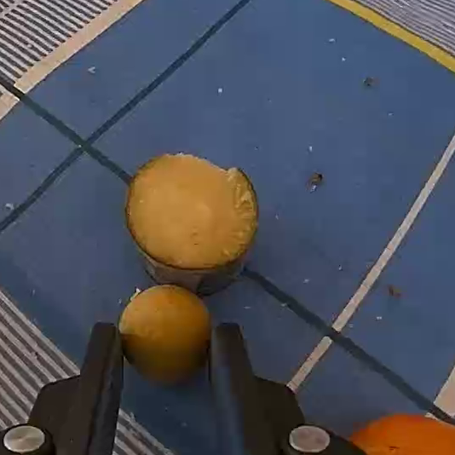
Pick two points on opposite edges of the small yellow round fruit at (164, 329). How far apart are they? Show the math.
True size: about 2.4 cm
Edges: (155, 380), (172, 286)
Size in the image = sqrt((172 - 155)^2 + (380 - 286)^2) = 96 px
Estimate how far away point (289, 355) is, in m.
0.133
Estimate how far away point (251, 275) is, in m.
0.145
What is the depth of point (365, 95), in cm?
16.7
